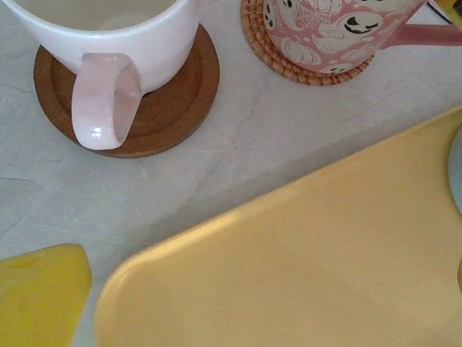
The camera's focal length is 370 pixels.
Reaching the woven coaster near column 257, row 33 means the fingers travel 0 in to the left, 1 in up and 8 in forward.
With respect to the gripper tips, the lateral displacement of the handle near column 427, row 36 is 4 in to the right.
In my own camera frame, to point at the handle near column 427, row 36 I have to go up.
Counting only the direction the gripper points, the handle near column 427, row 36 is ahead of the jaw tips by 6 in.
